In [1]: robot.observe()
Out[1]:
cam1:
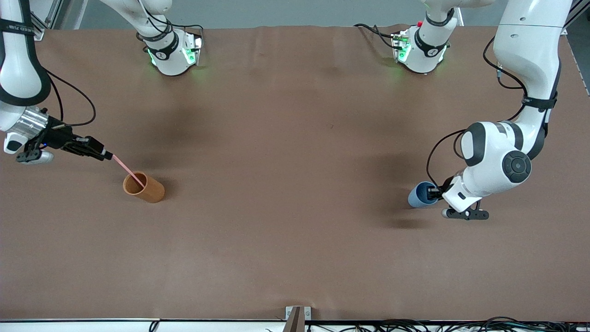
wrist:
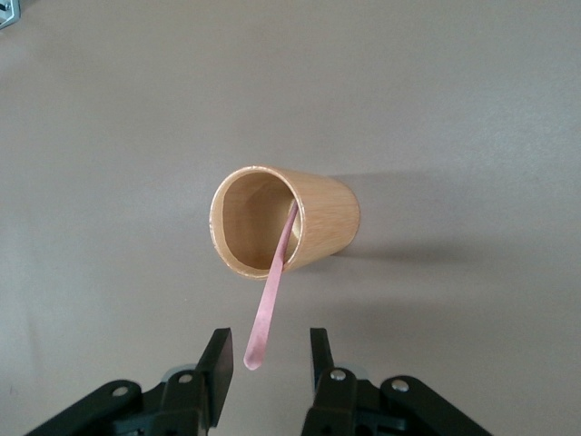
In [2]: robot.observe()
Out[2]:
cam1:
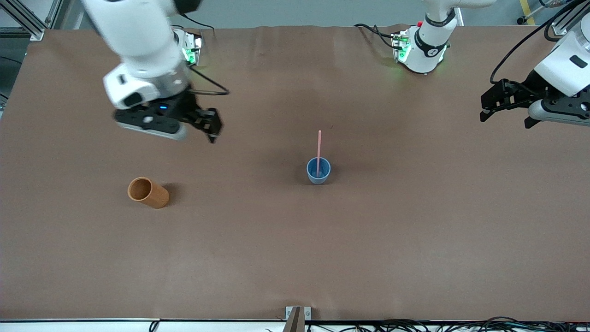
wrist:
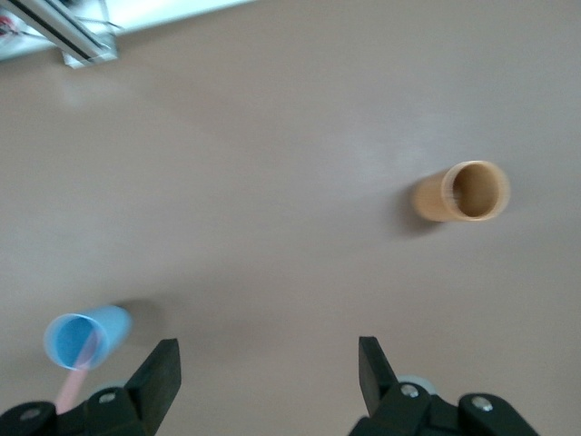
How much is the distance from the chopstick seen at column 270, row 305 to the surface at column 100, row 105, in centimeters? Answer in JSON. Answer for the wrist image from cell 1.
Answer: {"result_cm": 45.2}
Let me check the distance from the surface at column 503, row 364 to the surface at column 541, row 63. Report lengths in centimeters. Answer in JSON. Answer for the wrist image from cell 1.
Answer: {"result_cm": 24.6}
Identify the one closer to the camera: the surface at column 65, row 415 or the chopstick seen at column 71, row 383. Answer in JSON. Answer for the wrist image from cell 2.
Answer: {"result": "surface at column 65, row 415"}
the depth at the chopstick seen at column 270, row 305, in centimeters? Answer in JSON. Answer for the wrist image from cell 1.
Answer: {"result_cm": 20.0}
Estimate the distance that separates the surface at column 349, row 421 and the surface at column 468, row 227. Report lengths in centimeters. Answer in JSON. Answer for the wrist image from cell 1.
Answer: {"result_cm": 25.6}
